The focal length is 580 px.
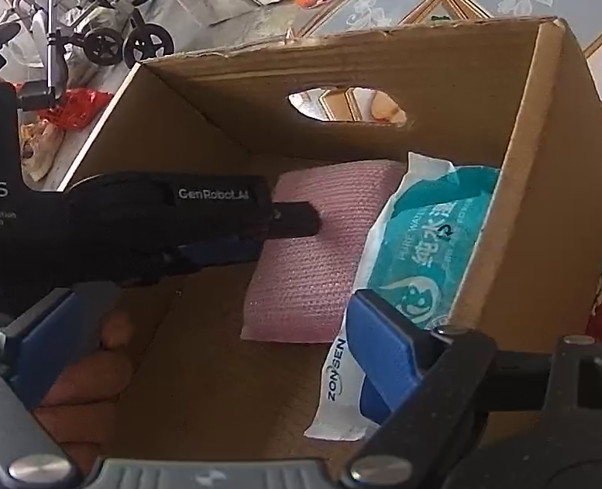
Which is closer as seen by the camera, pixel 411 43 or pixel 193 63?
pixel 411 43

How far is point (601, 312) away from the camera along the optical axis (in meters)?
0.24

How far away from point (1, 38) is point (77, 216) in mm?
1789

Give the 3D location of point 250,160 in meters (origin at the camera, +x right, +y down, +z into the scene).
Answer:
(-0.036, -0.060, 0.413)

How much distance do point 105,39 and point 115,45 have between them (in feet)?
0.15

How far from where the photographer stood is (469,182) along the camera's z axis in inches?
10.75

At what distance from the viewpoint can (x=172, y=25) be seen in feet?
6.01

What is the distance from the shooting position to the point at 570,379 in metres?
0.08

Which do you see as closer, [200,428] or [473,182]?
[473,182]

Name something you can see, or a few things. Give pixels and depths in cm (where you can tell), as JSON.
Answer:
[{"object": "wheelchair", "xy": [87, 18]}, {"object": "sponge", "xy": [320, 266], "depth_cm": 31.7}]

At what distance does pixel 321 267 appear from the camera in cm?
31.5

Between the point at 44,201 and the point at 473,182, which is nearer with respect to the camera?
the point at 44,201

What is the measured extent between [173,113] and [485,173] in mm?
209

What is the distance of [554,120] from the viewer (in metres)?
0.18

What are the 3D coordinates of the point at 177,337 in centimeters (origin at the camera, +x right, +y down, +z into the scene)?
(-8.1, 6.3, 38.1)

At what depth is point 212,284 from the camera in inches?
15.22

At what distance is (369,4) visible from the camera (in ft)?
1.61

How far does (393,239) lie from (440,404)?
0.660 ft
